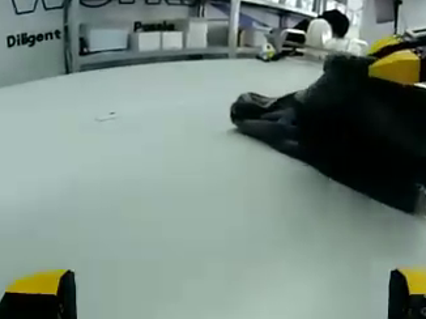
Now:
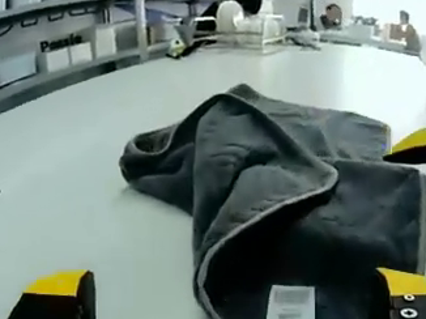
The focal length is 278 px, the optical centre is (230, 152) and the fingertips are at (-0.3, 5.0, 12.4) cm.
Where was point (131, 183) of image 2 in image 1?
[236, 125]
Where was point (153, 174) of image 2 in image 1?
[257, 119]
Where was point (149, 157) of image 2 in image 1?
[257, 107]
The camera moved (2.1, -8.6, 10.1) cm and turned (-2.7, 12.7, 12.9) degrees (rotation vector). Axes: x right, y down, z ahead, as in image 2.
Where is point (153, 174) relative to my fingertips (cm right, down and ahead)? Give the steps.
Same point in image 1: (257, 119)
Lens distortion: small
Without the rotation = (257, 119) rotated by (2.7, -12.7, -12.9) degrees = (186, 107)
Parallax in y = 107 - 174 = -67 px
Pixels from centre = 107 - 152 = -45 px
Depth = (focal length · move down - pixels from centre · move ahead) / parallax = (278 · (-8.6) - (-45) · 10.1) / (-67) = (-2390.8 - (-454.5)) / (-67) = -1936.3 / (-67) = 28.9 cm
Right of the camera ≈ -8.2 cm
Down from the camera ≈ 2.3 cm
From the fingertips = (right, down, depth) - fingertips = (-8.2, 2.3, 28.9) - (-0.3, 5.0, 12.4) = (-7.9, -2.7, 16.5) cm
Between the fingers? no
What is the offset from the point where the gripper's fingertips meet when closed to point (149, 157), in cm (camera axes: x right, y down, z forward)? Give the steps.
Same point in image 1: (257, 107)
Lens distortion: small
Without the rotation = (257, 107) rotated by (2.7, -12.7, -12.9) degrees = (183, 95)
Parallax in y = 95 - 157 = -62 px
Pixels from centre = 95 - 152 = -57 px
Depth = (focal length · move down - pixels from centre · move ahead) / parallax = (278 · (-8.6) - (-57) · 10.1) / (-62) = (-2390.8 - (-575.7)) / (-62) = -1815.1 / (-62) = 29.3 cm
Right of the camera ≈ -8.7 cm
Down from the camera ≈ 0.5 cm
From the fingertips = (right, down, depth) - fingertips = (-8.7, 0.5, 29.3) - (-0.3, 5.0, 12.4) = (-8.4, -4.5, 16.9) cm
Between the fingers? no
